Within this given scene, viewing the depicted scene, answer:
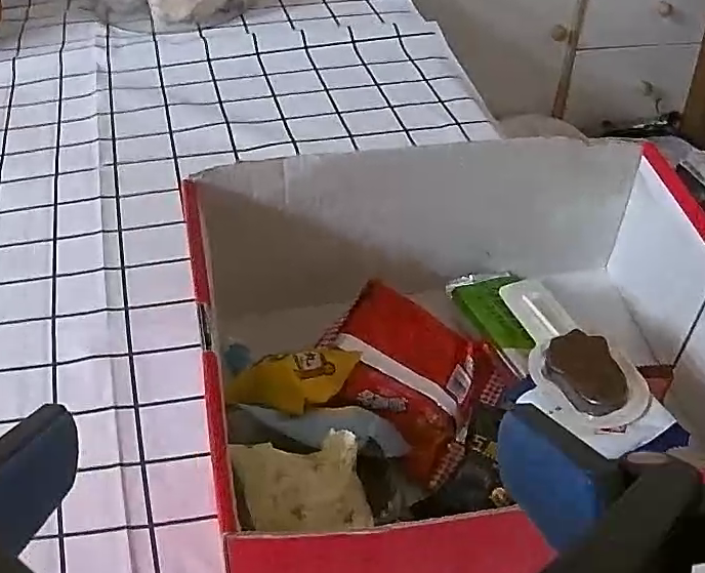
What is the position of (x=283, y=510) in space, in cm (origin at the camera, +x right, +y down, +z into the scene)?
(-2.8, 9.4, 30.9)

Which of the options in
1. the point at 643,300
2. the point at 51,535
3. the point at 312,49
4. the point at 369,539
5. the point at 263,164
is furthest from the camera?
the point at 312,49

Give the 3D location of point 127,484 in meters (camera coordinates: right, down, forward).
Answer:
(-0.116, 0.105, 0.380)

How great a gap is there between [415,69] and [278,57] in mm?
130

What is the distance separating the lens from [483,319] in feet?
1.43

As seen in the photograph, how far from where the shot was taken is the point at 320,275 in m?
0.46

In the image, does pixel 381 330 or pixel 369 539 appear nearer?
pixel 369 539

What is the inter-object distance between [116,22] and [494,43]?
0.49 meters

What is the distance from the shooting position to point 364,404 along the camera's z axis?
391 mm

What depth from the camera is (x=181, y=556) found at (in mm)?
354

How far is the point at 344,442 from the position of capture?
318 mm

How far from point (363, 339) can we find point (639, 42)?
835 millimetres

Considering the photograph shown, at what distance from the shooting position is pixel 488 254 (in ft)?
1.57

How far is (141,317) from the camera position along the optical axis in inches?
18.21

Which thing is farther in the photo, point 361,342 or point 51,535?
point 361,342

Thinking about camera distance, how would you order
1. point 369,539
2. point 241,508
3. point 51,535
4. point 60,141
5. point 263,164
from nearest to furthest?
point 369,539 < point 241,508 < point 51,535 < point 263,164 < point 60,141

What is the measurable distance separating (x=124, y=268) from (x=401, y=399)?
21.5cm

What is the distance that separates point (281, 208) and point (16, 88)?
0.38 m

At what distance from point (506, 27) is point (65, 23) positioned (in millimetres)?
555

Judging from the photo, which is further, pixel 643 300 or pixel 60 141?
pixel 60 141

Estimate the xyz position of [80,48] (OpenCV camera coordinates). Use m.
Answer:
(-0.266, -0.233, 0.695)

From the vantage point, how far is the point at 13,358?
1.414ft

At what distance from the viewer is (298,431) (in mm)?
355
